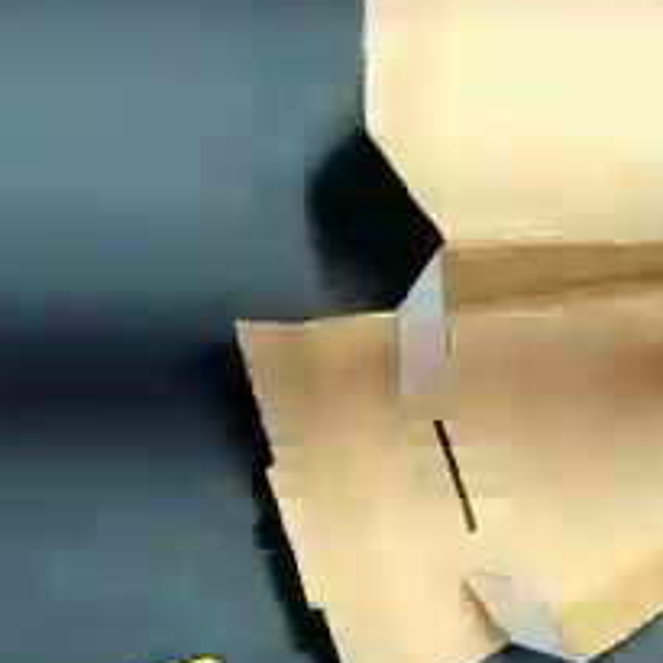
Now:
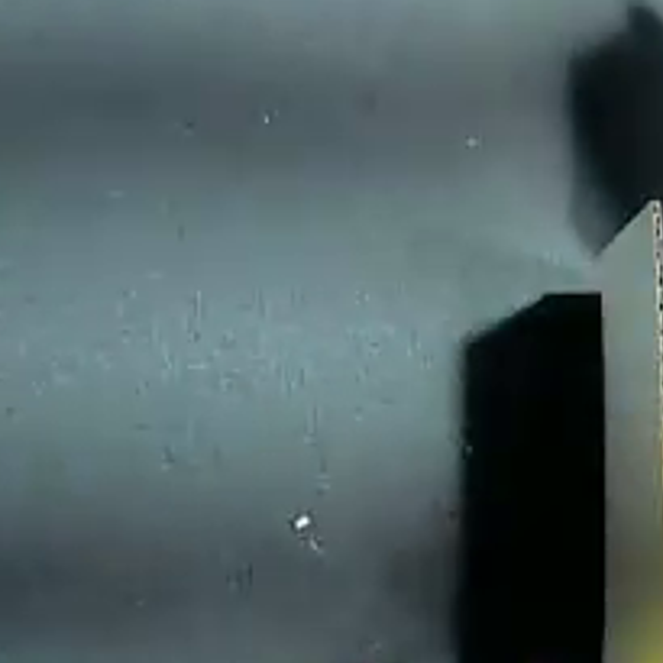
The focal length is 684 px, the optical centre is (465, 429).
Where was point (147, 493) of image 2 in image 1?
[87, 524]
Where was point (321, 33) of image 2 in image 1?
[114, 281]
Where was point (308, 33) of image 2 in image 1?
[107, 286]
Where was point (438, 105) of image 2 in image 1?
[196, 280]
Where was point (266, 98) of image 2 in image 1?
[95, 332]
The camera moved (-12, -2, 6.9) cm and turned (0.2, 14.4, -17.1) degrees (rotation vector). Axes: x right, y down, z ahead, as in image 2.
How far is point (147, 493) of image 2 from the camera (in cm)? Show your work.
Match in image 1: (87, 524)
Lens distortion: too large to triangulate
Depth ≈ 8.1 cm
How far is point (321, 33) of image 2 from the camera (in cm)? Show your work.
Match in image 1: (114, 281)
Lens distortion: too large to triangulate
Depth ≈ 10.2 cm
